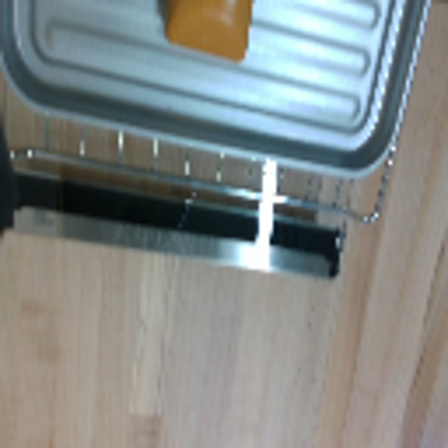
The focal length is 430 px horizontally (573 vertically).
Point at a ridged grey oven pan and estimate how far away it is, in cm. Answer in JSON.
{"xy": [323, 85], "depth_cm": 33.8}
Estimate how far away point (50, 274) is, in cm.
38.6
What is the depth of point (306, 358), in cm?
44.8
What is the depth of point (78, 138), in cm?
35.8
